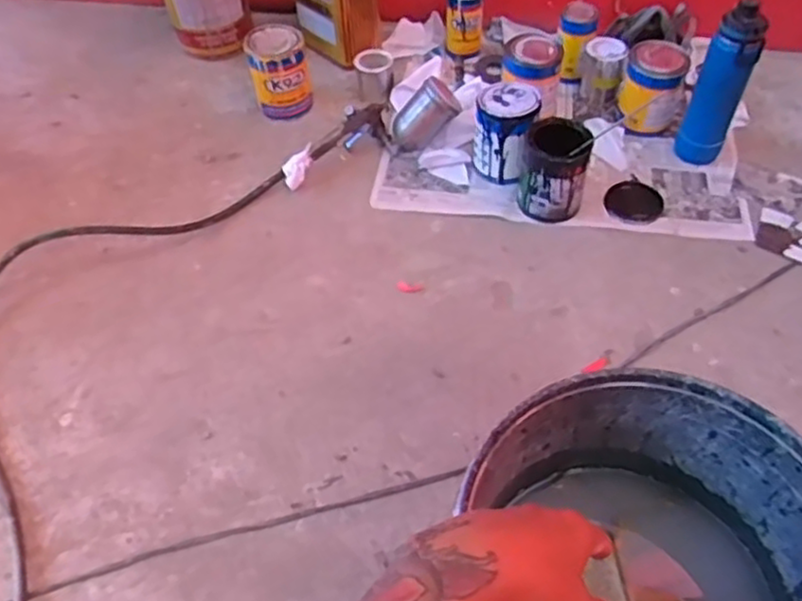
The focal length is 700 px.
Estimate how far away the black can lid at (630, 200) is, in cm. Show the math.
Opposite edges: (603, 200), (664, 200)
Actual size ≈ 10.2 cm
Size in pixels = 664 − 603 = 61 px
Distance from the camera = focal length × actual size ÷ size in pixels = 700 × 10.2 ÷ 61 = 117.0 cm
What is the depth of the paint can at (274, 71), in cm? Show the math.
Opposite edges: (267, 23), (291, 119)
Actual size ≈ 18.1 cm
Size in pixels = √((291 − 267)² + (119 − 23)²) = 99 px
Distance from the camera = focal length × actual size ÷ size in pixels = 700 × 18.1 ÷ 99 = 128.0 cm
